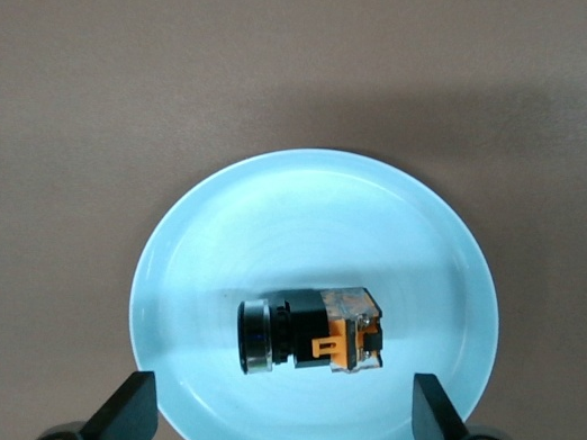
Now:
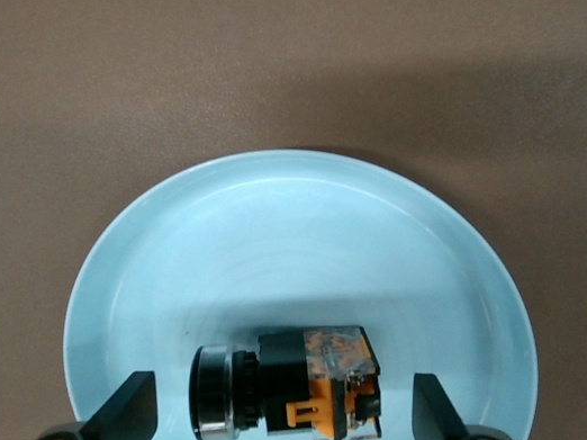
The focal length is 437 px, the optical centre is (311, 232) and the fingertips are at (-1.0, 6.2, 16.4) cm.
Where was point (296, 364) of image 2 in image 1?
[318, 311]
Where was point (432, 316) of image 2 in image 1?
[420, 280]
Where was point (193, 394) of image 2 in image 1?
[241, 334]
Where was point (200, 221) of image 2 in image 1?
[239, 205]
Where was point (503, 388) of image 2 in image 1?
[472, 337]
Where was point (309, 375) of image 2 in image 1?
[329, 318]
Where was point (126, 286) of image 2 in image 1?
[178, 257]
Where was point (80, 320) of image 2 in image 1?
[143, 283]
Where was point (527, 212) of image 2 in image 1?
[490, 198]
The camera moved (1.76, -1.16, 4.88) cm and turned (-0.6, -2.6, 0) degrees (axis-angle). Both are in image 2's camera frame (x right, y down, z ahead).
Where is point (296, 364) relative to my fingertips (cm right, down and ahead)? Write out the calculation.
In image 1: (318, 311)
Lens distortion: small
Corrected for the turn = (318, 311) rotated by (0.6, 2.6, 0) degrees = (338, 306)
Disparity in y = 306 - 364 = -58 px
Pixels from centre = 306 - 232 = 74 px
Depth = (focal length * move down - pixels from centre * move ahead) / disparity = (437 * (-1.16) - 74 * 4.88) / (-58) = (-506.92 - 361.12) / (-58) = -868.04 / (-58) = 15.0 cm
Right of the camera = (x - centre x) * depth / focal length = (296 - 311) * 15.0 / 437 = -0.5 cm
Down from the camera = (y - centre y) * depth / focal length = (364 - 232) * 15.0 / 437 = 4.5 cm
From the fingertips = (right, down, depth) - fingertips = (-0.5, 4.5, 15.0) - (-1.0, 6.2, 16.4) = (0.5, -1.7, -1.4) cm
Is that point where the fingertips would close? maybe
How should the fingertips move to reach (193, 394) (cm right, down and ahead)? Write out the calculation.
In image 1: (241, 334)
Lens distortion: small
Corrected for the turn = (241, 334) rotated by (0.6, 2.6, 0) degrees = (261, 329)
Disparity in x = 261 - 193 = 68 px
Pixels from centre = 261 - 311 = -50 px
Depth = (focal length * move right - pixels from centre * move ahead) / disparity = (437 * 1.76 - (-50) * 4.88) / 68 = (769.12 - (-244)) / 68 = 1013.12 / 68 = 14.9 cm
Right of the camera = (x - centre x) * depth / focal length = (193 - 311) * 14.9 / 437 = -4.0 cm
Down from the camera = (y - centre y) * depth / focal length = (394 - 232) * 14.9 / 437 = 5.5 cm
From the fingertips = (right, down, depth) - fingertips = (-4.0, 5.5, 14.9) - (-1.0, 6.2, 16.4) = (-3.0, -0.7, -1.5) cm
Is that point where the fingertips would close? maybe
